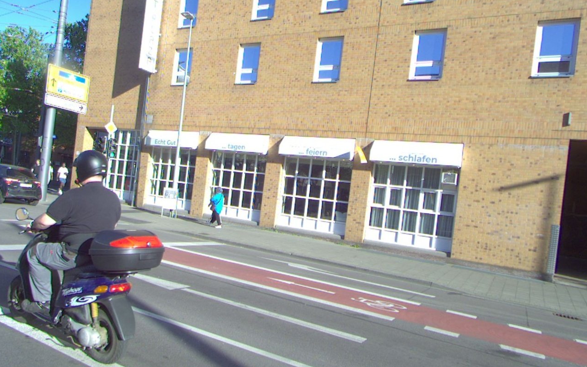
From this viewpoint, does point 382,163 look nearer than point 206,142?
Yes

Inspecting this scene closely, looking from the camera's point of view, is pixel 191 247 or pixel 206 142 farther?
pixel 206 142

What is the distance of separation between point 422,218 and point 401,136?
2.99 m

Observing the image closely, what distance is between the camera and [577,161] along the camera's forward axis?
19714mm

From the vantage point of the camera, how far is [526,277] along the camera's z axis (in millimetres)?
14912

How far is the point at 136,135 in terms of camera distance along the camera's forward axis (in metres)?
23.6

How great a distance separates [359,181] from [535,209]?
5802mm

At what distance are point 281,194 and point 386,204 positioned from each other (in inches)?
176

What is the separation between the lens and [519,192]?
15.3m

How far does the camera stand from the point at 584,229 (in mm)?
26139

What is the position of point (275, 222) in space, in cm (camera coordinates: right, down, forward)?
(-80, 159, 1919)

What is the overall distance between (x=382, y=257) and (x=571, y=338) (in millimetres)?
7612

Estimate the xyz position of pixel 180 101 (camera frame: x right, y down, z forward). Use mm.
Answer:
(-5560, -3855, 22055)

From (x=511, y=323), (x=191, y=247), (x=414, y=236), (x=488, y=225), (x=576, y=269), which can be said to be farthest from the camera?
(x=576, y=269)

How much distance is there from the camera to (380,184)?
692 inches

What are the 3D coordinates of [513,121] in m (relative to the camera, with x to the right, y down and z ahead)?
(7.12, -1.95, 15.53)

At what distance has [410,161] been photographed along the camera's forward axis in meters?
16.5

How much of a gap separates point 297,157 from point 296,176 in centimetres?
351

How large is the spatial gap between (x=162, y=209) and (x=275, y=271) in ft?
43.6

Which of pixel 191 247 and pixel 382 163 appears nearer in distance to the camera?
pixel 191 247

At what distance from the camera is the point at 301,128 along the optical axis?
18944mm

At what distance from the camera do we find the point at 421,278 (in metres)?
12.1

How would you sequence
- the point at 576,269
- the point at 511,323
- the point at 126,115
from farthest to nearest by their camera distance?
the point at 126,115 → the point at 576,269 → the point at 511,323
